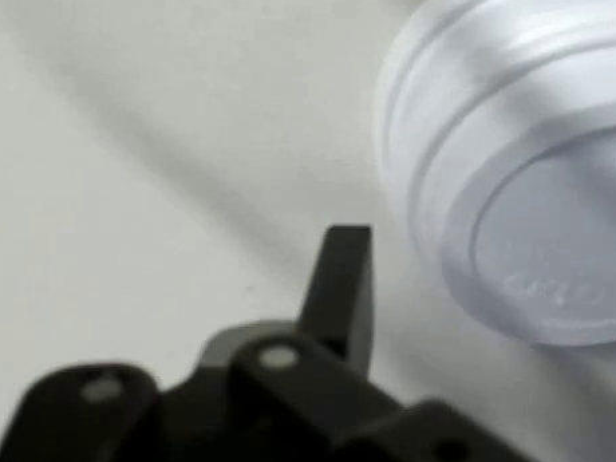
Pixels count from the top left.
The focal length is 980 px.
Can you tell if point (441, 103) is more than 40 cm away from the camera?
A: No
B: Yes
A

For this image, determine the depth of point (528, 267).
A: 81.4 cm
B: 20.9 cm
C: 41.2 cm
B

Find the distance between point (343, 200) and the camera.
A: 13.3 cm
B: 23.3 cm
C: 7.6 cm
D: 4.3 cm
B

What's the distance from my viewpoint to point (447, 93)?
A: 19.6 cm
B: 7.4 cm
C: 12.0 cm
A

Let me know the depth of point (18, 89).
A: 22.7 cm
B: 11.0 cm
A

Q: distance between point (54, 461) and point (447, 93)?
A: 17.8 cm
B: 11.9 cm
B

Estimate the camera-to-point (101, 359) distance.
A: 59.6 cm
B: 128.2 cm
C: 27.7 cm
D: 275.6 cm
C

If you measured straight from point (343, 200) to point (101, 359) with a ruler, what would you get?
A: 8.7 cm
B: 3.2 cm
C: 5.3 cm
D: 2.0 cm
A

